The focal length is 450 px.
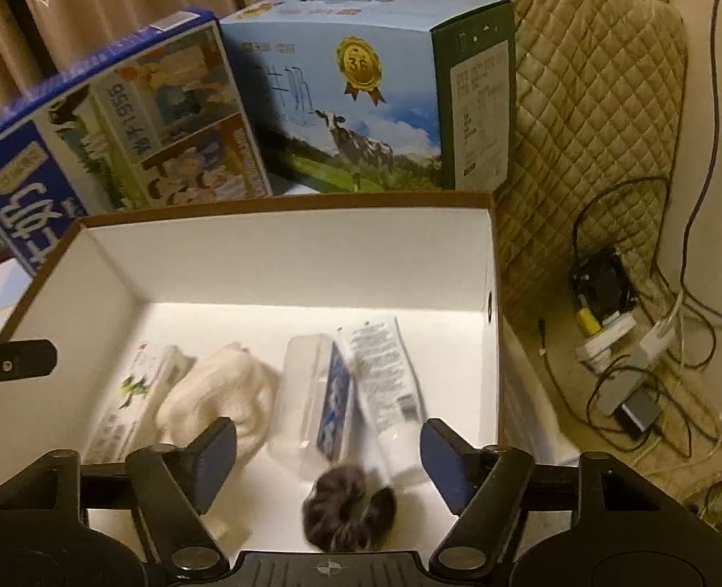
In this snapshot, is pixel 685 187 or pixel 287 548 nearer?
pixel 287 548

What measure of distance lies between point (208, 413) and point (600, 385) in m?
0.56

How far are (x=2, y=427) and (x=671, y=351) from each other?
890mm

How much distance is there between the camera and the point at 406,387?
0.31m

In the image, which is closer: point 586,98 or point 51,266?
point 51,266

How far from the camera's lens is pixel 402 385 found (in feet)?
1.02

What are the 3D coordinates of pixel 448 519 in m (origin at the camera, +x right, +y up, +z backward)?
(0.056, -0.139, -0.254)

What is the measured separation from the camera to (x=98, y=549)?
5.0cm

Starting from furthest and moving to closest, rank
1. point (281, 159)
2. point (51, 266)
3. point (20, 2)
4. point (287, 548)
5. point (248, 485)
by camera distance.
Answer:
1. point (20, 2)
2. point (281, 159)
3. point (51, 266)
4. point (248, 485)
5. point (287, 548)

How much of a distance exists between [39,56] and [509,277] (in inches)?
57.40

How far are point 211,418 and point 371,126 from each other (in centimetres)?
26.1

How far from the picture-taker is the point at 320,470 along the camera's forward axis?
259 millimetres

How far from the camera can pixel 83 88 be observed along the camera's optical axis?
310 millimetres

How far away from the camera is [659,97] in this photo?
51.2cm

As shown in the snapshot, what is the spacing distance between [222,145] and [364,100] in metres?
0.16

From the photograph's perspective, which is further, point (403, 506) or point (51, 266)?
point (51, 266)

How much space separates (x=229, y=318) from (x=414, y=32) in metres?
0.28

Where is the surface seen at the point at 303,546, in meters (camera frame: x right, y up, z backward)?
(-0.034, -0.160, -0.255)

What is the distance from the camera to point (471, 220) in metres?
0.28

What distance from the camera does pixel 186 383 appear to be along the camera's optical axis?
0.978 ft

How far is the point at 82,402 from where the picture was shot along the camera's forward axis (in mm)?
342

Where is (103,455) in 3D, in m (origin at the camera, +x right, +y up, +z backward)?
(-0.191, -0.120, -0.284)

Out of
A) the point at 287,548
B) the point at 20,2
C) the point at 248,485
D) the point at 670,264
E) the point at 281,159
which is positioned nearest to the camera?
the point at 287,548
